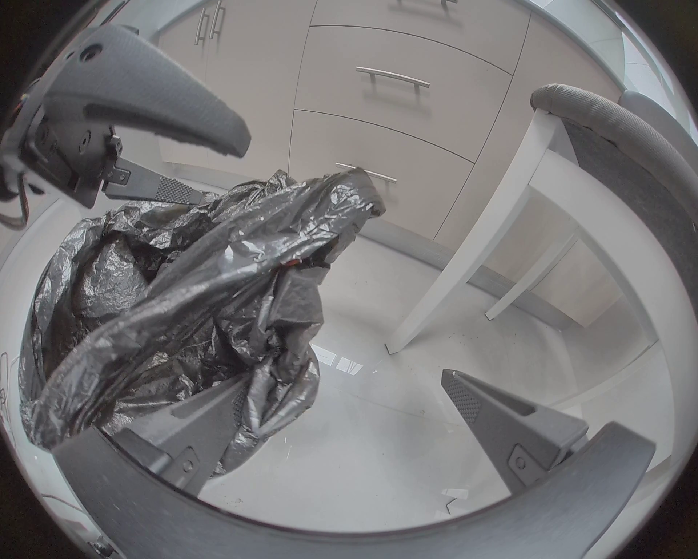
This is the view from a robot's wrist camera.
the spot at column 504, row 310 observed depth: 21.2 inches.
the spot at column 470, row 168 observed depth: 13.3 inches.
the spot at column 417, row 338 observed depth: 15.8 inches.
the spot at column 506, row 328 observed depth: 19.0 inches.
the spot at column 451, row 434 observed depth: 10.4 inches.
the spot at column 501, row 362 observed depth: 15.6 inches.
